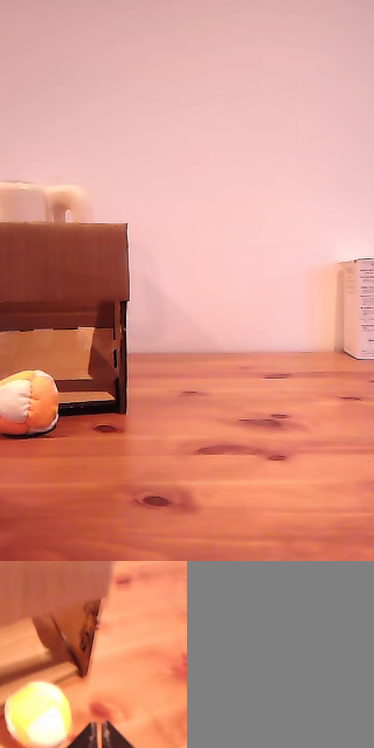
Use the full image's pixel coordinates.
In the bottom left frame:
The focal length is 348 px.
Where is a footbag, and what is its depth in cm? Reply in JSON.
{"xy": [38, 715], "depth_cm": 29.0}
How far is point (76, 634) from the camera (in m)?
0.36
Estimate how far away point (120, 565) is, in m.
0.62
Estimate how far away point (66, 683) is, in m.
0.37
